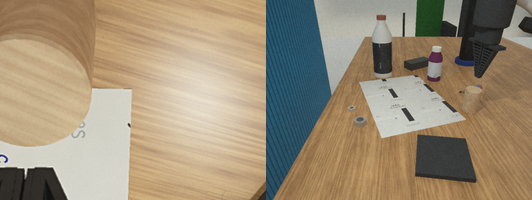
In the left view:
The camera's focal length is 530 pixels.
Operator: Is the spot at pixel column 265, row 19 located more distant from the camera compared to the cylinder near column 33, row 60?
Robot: yep
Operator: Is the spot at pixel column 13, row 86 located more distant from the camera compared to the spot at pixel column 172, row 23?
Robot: nope
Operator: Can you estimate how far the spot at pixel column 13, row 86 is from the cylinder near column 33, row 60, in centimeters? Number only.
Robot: 1.1
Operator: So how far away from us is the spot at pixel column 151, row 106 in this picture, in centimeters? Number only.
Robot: 23.1
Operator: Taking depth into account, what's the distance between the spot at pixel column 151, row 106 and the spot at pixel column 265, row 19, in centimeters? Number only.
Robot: 5.9
